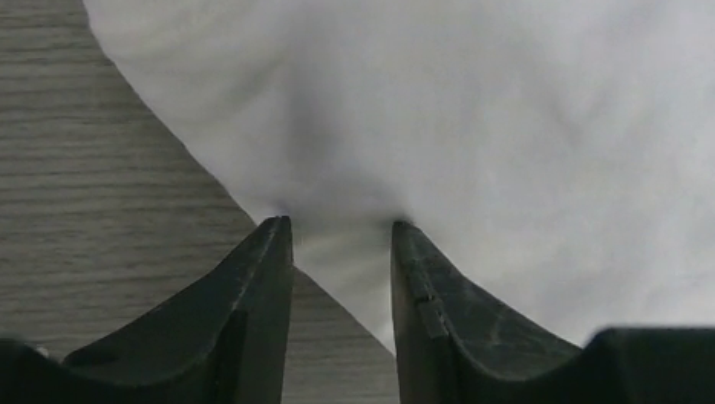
### So how far away from us is pixel (568, 242) in this picture (metres)?
0.156 m

### From where this photo was taken, how far away is pixel (496, 254) (metres)?
0.158 m

### Depth to pixel (694, 176), please. [metres]
0.152 m

